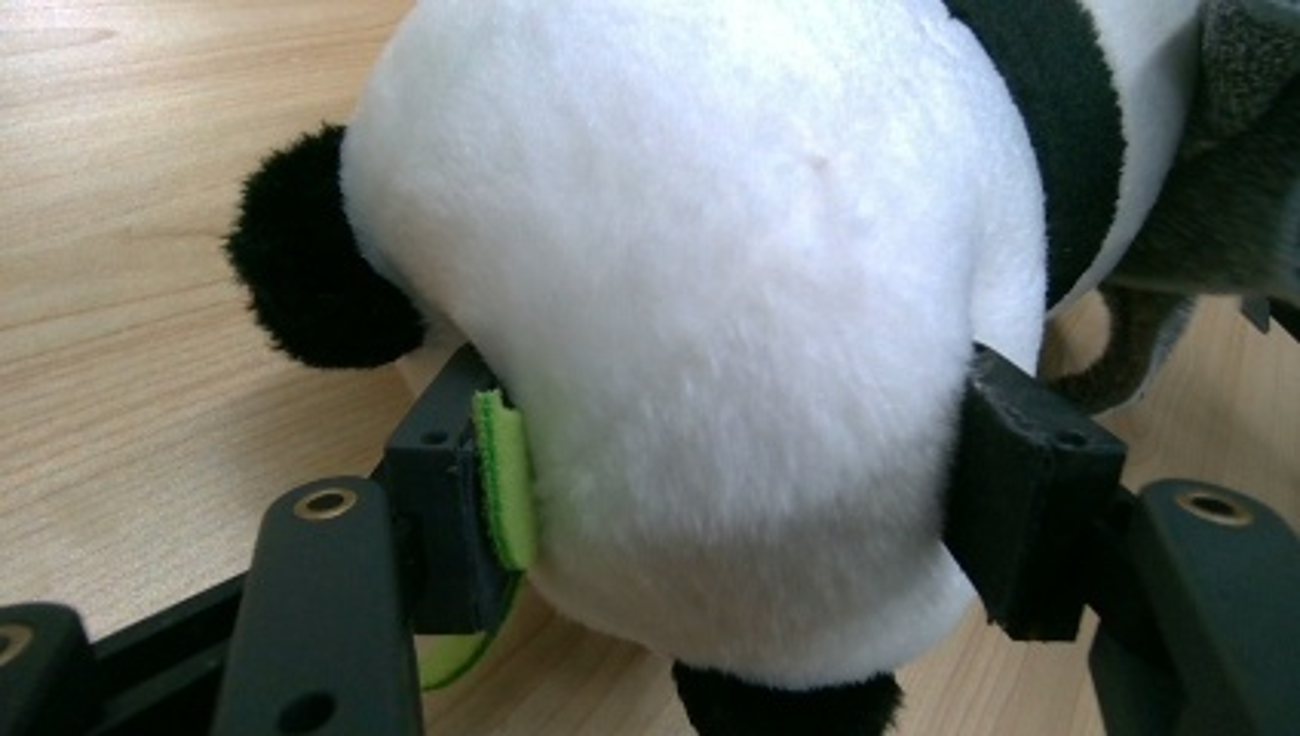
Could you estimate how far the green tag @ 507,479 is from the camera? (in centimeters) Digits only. 7.6
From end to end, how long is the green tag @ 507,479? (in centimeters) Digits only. 2.1
